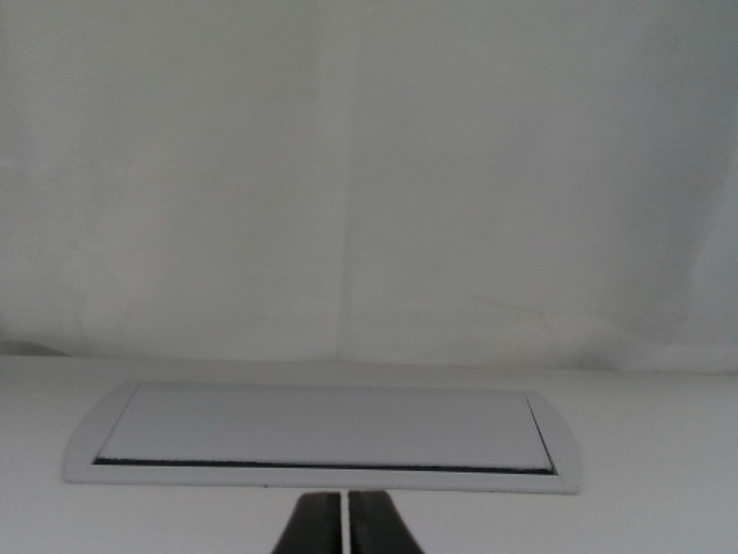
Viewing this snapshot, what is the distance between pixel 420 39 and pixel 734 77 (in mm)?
218

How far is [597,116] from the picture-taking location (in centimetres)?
49.2

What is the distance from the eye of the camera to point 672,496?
0.435 m

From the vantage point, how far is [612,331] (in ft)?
1.882

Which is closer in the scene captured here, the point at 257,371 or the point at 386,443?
the point at 386,443

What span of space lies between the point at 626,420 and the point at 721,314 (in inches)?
5.25

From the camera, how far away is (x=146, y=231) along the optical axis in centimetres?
53.6

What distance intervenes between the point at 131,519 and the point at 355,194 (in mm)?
264

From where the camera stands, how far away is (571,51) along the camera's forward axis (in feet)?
1.549

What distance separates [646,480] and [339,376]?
0.785 feet

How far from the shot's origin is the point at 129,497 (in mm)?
416

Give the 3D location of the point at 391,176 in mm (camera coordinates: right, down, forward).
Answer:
(16, -74, 510)

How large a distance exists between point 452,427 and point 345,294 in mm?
135

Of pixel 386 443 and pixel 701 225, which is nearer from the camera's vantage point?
pixel 386 443

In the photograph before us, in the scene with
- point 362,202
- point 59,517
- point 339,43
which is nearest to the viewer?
point 59,517

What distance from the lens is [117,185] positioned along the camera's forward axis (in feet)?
1.705

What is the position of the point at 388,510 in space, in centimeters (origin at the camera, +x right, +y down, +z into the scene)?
(0.3, 3.1, 9.1)

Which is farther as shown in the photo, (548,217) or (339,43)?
(548,217)

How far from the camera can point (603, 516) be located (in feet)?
1.364

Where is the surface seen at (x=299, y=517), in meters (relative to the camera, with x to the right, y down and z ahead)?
(-0.009, 0.030, 0.086)

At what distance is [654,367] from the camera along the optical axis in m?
0.588

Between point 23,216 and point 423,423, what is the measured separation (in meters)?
0.340

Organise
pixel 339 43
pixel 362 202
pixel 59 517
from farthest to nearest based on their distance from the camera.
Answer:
pixel 362 202
pixel 339 43
pixel 59 517
